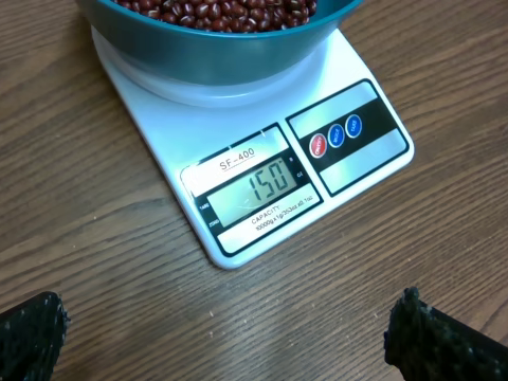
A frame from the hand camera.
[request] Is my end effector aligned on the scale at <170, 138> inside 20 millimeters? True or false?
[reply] false
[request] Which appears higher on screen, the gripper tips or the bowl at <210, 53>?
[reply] the bowl at <210, 53>
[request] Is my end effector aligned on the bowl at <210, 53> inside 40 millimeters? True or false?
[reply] false
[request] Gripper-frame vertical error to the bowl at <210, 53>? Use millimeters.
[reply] 61 millimeters up
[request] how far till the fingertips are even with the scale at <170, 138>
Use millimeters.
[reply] approx. 122 millimeters
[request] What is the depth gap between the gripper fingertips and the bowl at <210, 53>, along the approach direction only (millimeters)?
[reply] approx. 77 millimeters
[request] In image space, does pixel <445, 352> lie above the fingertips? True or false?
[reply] false
